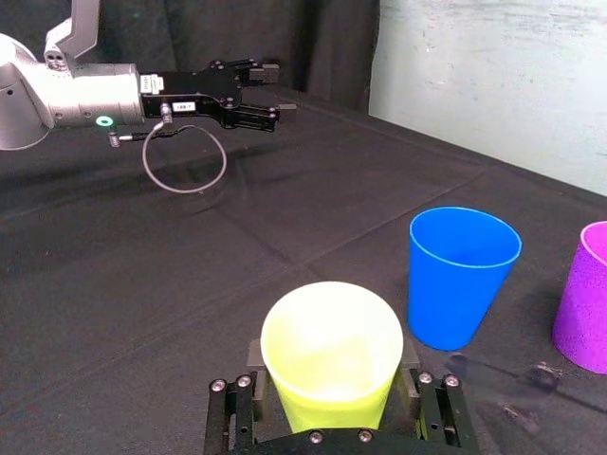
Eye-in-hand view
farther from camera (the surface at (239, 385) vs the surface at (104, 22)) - The surface at (104, 22).
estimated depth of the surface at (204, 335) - 26.8 cm.
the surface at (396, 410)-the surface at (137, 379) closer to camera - The surface at (396, 410).
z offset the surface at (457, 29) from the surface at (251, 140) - 17.4 cm.
